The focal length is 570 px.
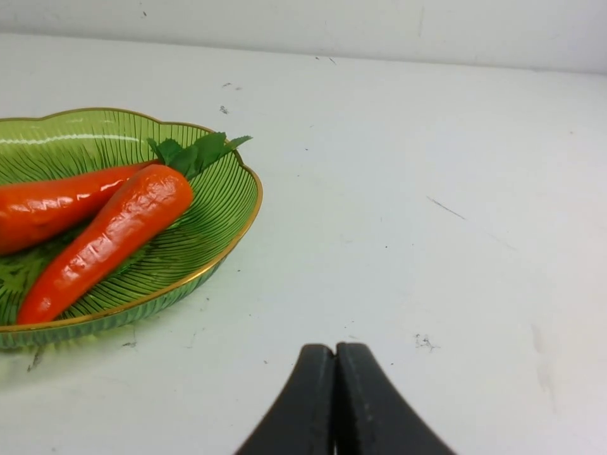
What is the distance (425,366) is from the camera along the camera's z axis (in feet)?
1.02

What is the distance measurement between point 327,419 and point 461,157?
46.2cm

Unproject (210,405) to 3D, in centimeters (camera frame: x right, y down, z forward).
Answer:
(-4.6, 8.8, 28.2)

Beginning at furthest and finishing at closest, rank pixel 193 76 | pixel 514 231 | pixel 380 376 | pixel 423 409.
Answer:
pixel 193 76 > pixel 514 231 > pixel 423 409 > pixel 380 376

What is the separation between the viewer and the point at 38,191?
35.5cm

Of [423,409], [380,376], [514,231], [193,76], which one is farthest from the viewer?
[193,76]

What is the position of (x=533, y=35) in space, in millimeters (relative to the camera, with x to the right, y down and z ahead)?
(284, -237, 708)

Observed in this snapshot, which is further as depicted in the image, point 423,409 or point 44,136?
point 44,136

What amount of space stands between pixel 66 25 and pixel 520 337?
66.4 cm

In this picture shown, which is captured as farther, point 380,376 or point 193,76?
point 193,76

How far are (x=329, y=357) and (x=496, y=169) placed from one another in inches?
17.06

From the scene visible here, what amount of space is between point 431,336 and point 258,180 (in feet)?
0.48

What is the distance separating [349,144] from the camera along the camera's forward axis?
53.1 centimetres

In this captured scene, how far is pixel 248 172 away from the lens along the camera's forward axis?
386 mm

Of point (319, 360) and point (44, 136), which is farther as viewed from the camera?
point (44, 136)

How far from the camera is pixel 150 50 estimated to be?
0.71 meters

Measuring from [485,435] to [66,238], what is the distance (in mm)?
283

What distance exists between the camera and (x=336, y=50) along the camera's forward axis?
73.4cm

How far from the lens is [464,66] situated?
70.8 centimetres

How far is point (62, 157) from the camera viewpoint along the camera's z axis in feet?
1.43

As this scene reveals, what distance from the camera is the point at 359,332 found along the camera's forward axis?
0.33 m

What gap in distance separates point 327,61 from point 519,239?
381 mm

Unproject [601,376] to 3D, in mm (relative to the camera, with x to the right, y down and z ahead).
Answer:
(164, 82, 312)
